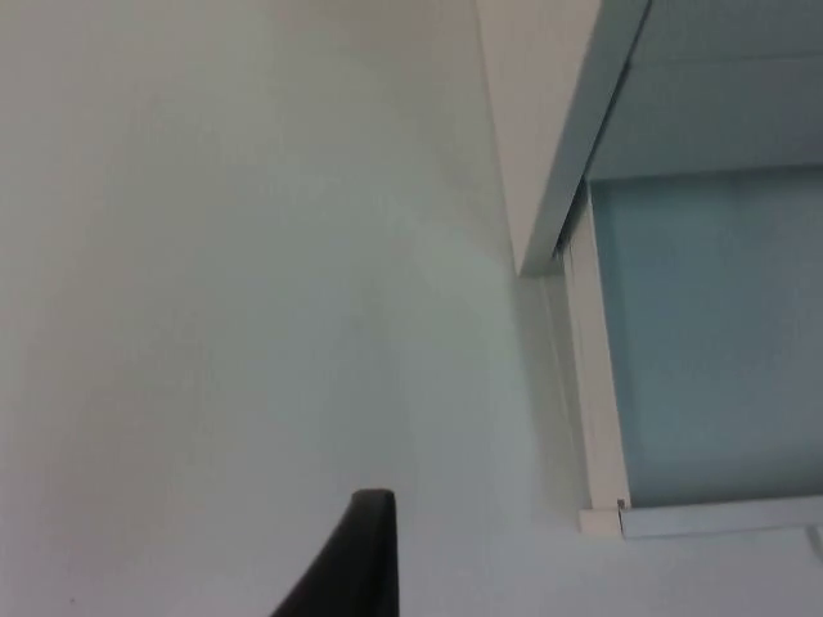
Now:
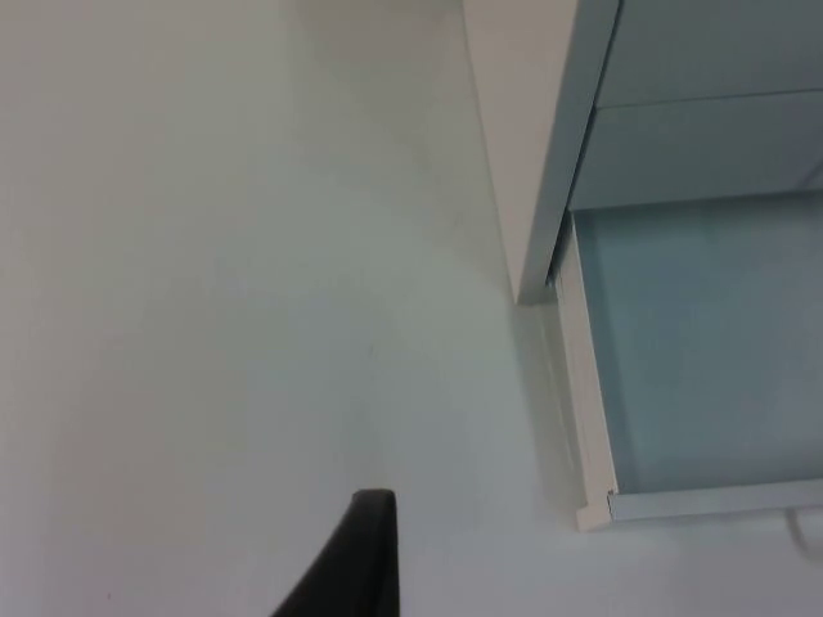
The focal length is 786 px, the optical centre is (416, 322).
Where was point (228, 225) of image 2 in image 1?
[200, 180]
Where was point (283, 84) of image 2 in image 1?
[264, 17]
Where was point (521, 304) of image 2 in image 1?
[524, 275]
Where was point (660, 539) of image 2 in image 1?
[669, 544]
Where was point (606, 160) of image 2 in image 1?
[634, 125]
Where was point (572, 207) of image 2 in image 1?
[590, 177]
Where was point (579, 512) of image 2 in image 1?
[582, 513]
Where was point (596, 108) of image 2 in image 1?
[627, 66]
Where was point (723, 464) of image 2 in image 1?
[741, 463]
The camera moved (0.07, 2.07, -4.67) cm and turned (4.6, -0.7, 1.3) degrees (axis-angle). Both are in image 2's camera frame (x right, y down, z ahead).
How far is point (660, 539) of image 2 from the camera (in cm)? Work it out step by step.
Same point in image 1: (669, 544)
Lens distortion: small
Without the rotation = (669, 544) rotated by (-4.6, 0.7, -1.3) degrees = (692, 609)
Disparity in y = 609 - 539 = 70 px
Pixels from centre = 609 - 322 = 287 px
Depth = (focal length × move down - pixels from centre × move ahead) / disparity = (786 × 2.07 - 287 × (-4.67)) / 70 = (1627.02 - (-1340.29)) / 70 = 2967.31 / 70 = 42.4 cm
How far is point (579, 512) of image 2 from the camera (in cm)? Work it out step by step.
Same point in image 1: (582, 513)
Lens distortion: small
Without the rotation = (582, 513) rotated by (-4.6, 0.7, -1.3) degrees = (601, 578)
Disparity in y = 578 - 512 = 66 px
Pixels from centre = 578 - 322 = 256 px
Depth = (focal length × move down - pixels from centre × move ahead) / disparity = (786 × 2.07 - 256 × (-4.67)) / 66 = (1627.02 - (-1195.52)) / 66 = 2822.54 / 66 = 42.8 cm
